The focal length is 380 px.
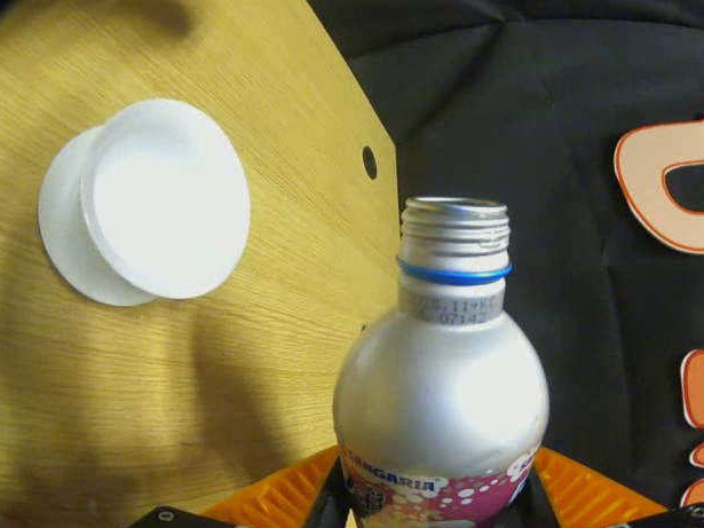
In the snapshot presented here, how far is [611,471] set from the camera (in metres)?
0.293

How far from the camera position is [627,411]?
1.034ft

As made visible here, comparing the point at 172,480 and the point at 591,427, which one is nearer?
the point at 172,480

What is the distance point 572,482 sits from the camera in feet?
0.267

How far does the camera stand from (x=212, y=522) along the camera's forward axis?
70mm

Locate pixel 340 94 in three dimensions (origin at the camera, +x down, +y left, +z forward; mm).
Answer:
(-285, 29, 493)

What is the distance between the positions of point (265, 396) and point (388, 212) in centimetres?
41.2

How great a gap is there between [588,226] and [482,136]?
261 mm

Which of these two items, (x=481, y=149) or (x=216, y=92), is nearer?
(x=216, y=92)

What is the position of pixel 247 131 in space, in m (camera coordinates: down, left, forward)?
(-0.131, 0.097, 0.296)

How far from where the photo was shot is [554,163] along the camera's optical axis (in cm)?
49.3

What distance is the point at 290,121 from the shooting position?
36.0 centimetres

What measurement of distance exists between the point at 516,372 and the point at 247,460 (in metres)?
0.211

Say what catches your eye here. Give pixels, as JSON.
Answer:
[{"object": "silver water bottle", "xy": [436, 401]}, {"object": "teacup", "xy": [164, 197]}]

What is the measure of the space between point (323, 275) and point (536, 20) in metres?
0.711

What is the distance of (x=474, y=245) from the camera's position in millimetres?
77

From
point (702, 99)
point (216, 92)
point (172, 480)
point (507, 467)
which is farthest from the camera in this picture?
point (702, 99)

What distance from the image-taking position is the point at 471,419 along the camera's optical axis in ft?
0.234
